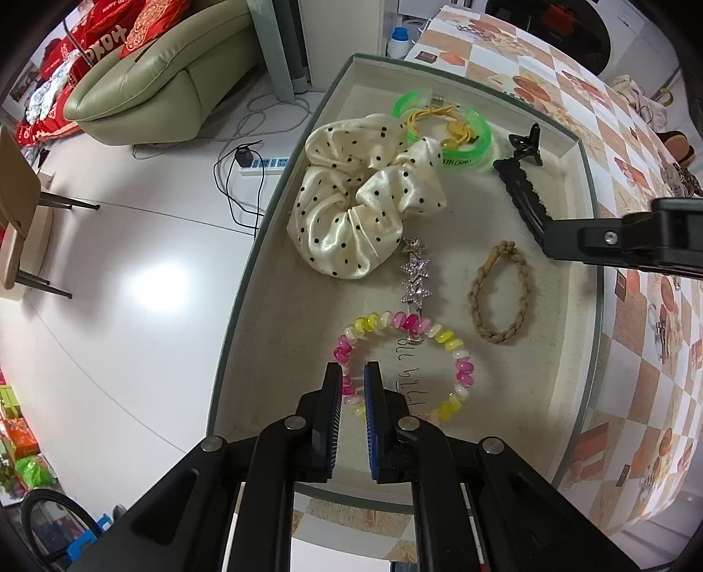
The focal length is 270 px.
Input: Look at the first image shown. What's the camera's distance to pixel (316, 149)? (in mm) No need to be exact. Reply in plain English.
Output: 129 mm, roughly.
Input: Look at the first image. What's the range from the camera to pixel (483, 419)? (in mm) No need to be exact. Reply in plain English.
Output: It's roughly 146 mm from the lens.
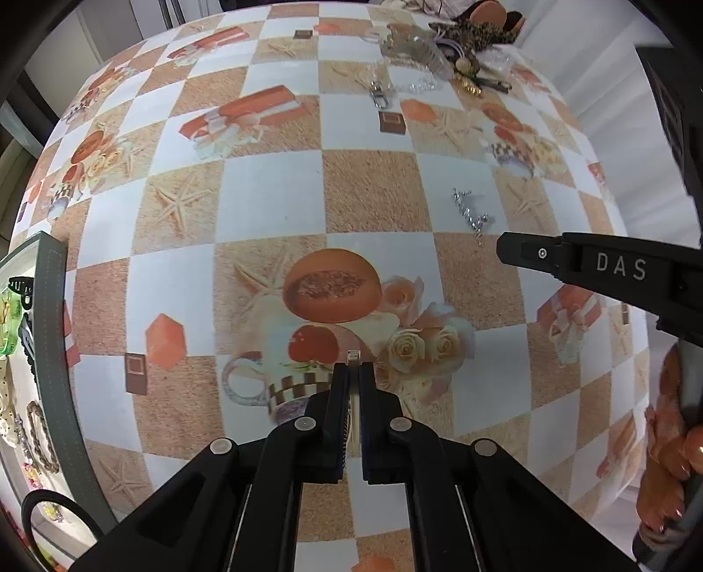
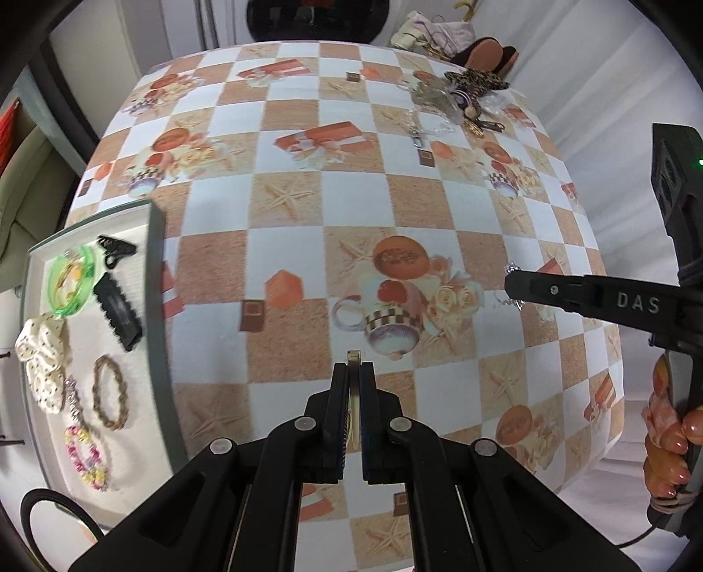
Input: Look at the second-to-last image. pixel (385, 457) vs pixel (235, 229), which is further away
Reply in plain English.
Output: The more distant is pixel (235, 229).
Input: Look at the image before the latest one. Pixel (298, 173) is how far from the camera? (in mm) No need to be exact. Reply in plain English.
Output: 159 mm or so.
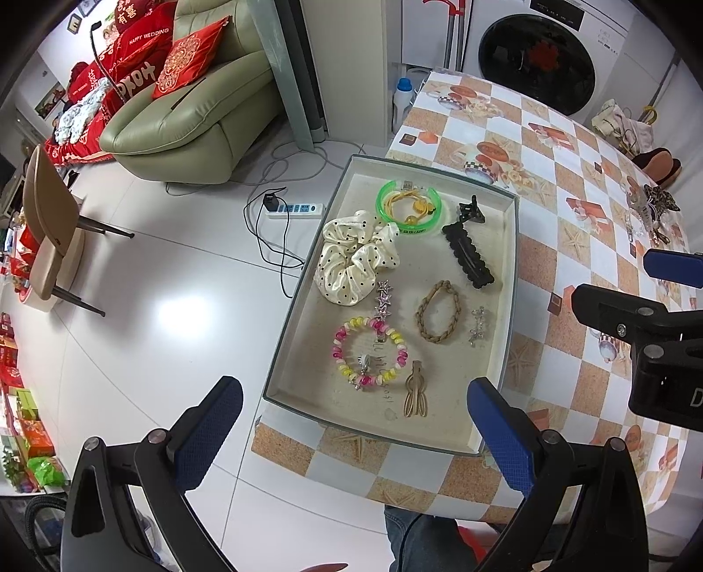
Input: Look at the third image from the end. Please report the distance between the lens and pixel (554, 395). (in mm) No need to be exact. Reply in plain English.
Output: Approximately 161 mm.
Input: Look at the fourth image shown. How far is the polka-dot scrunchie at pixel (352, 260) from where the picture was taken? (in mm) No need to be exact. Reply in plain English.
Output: Roughly 268 mm from the viewpoint.
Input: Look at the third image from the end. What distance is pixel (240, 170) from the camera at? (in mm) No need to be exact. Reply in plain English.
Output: Around 154 mm.
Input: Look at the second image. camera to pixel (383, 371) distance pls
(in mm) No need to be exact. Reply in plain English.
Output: Around 146 mm.
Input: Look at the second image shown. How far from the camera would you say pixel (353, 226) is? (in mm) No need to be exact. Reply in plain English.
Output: Depth: 158 mm.
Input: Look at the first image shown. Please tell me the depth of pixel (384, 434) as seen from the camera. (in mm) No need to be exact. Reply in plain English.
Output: I'd estimate 71 mm.
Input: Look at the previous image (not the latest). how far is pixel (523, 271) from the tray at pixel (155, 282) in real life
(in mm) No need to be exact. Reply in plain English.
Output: About 275 mm.
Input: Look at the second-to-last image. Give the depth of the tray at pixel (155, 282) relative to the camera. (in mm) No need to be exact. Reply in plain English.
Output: 181 mm or so.
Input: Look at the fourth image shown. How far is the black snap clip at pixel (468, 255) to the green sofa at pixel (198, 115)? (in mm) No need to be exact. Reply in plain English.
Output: Straight line: 819 mm.
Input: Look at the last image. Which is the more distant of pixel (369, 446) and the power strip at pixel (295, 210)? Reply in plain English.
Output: That would be the power strip at pixel (295, 210).
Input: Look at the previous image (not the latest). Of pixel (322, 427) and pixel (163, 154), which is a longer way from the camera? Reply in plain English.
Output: Pixel (163, 154) is the farther one.
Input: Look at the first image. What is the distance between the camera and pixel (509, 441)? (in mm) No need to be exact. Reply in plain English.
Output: About 144 mm from the camera.
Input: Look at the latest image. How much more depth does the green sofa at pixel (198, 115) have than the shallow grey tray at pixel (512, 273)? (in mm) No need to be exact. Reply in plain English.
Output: 306 mm, approximately.
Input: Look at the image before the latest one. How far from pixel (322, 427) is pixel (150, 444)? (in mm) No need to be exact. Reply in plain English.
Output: 203 mm
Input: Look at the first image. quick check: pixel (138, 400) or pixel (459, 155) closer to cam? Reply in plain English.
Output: That would be pixel (459, 155).
